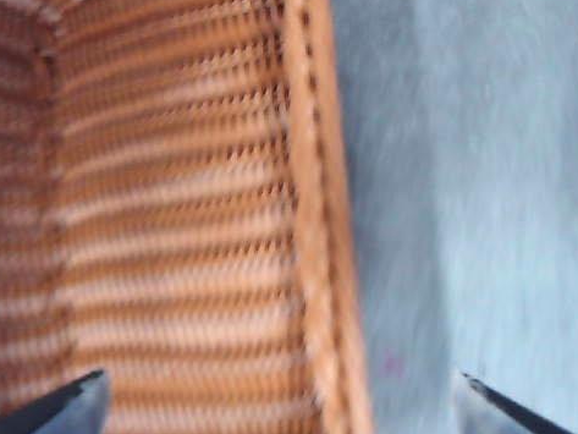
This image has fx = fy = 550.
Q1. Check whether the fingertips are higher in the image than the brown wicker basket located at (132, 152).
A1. no

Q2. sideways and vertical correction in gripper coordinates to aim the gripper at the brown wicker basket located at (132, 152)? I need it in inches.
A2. 3.0 left and 1.3 up

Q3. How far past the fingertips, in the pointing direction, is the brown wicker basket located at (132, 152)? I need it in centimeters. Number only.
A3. 15.4

